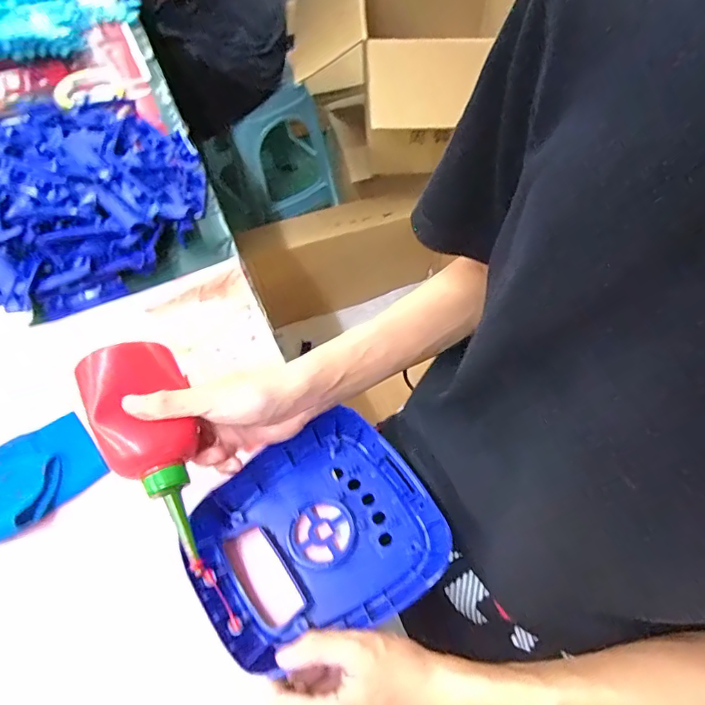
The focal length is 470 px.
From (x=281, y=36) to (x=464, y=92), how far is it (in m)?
0.57

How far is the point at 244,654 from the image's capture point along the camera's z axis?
1.069 feet

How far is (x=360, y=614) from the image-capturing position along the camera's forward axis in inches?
14.08

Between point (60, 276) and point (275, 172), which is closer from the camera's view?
point (60, 276)

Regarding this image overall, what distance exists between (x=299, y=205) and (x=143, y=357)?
1.27 metres

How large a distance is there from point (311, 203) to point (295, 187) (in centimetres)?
43.0

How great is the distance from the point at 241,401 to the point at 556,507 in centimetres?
26.4

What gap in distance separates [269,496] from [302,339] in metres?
1.01

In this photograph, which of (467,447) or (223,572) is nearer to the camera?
(223,572)

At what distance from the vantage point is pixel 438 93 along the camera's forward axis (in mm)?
936

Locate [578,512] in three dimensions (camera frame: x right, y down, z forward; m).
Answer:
(0.178, 0.126, 0.351)

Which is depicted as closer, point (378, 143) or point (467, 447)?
point (467, 447)

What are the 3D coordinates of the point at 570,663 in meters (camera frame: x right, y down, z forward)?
(0.150, 0.214, 0.305)

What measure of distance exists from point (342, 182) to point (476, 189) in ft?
4.37

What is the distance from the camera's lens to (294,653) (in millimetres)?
308

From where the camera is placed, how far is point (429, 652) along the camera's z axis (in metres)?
0.31

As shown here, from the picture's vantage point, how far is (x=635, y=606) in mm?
309

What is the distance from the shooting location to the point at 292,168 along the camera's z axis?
1892mm

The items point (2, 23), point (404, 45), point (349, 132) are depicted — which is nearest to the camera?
point (2, 23)

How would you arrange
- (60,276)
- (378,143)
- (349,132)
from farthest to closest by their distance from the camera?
(349,132)
(378,143)
(60,276)

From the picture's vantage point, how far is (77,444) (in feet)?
1.49

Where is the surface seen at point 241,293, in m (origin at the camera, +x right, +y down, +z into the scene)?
(-0.122, -0.066, 0.540)

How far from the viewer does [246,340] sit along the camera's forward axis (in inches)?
20.11
